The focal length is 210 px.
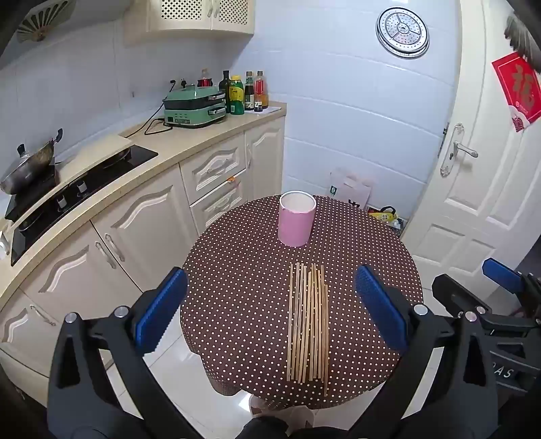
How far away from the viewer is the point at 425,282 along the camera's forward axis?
102.0cm

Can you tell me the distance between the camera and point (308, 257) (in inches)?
18.14

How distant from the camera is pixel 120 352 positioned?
42 millimetres

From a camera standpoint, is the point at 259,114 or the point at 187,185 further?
the point at 259,114

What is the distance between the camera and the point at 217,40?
1.08 m

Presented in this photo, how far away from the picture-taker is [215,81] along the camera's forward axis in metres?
1.27

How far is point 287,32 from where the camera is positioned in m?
0.88

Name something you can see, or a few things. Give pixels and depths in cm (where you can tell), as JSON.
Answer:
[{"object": "kitchen counter", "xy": [162, 159], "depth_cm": 65.6}, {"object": "small round table", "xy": [237, 304], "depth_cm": 36.6}, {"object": "wok", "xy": [30, 165]}, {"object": "white door", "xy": [480, 189]}, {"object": "pink cylindrical holder", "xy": [297, 218], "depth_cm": 42.6}, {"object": "green appliance", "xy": [194, 106], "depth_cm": 83.4}]

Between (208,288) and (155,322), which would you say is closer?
(155,322)

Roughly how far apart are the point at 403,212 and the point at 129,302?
61.39 inches

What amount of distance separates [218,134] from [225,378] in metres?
0.84

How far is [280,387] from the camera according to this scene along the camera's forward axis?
0.24 m

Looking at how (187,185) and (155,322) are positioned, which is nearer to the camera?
(155,322)

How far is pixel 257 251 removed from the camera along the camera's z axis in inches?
18.63

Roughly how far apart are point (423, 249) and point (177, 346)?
1402 mm

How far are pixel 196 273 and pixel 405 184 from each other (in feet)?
3.83

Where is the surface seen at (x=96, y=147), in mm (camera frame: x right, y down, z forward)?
(-736, -262, 618)

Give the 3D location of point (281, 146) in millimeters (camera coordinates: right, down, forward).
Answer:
(69, -421, 1360)
